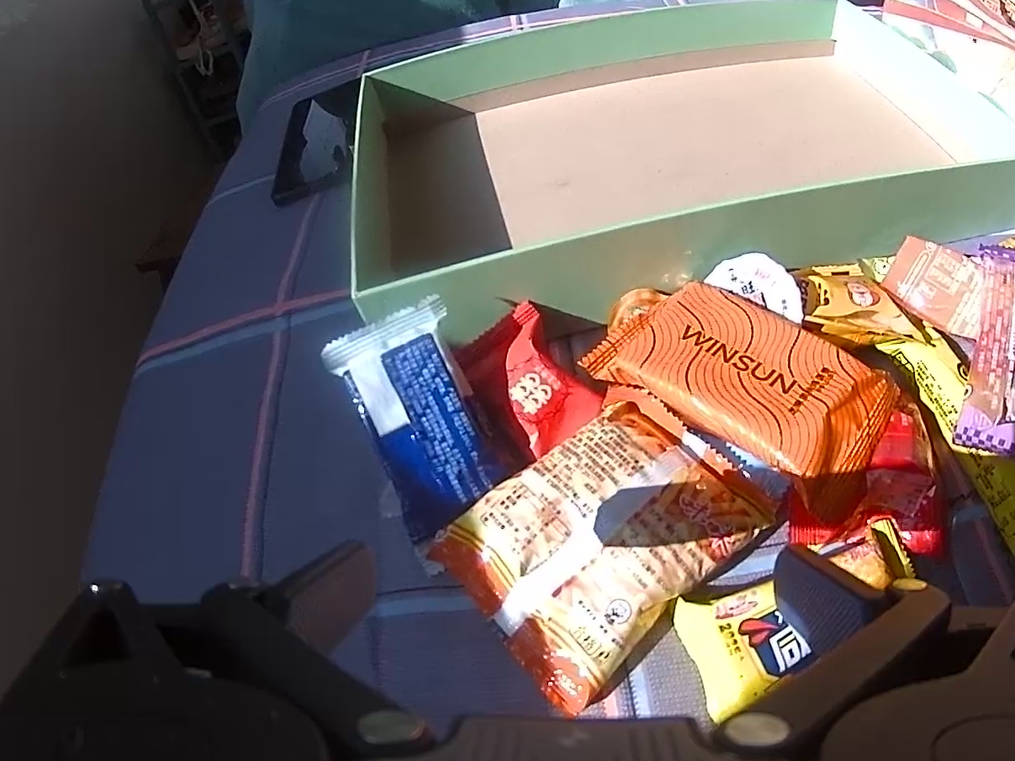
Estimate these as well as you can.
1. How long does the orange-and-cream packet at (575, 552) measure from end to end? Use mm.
102 millimetres or so.
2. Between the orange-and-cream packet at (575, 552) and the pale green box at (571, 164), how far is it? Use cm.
About 25.5 centimetres apart.
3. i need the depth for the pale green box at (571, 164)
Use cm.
The camera is 37.2 centimetres from the pale green box at (571, 164).
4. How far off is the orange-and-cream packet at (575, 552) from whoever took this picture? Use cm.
Estimated at 21.1 centimetres.
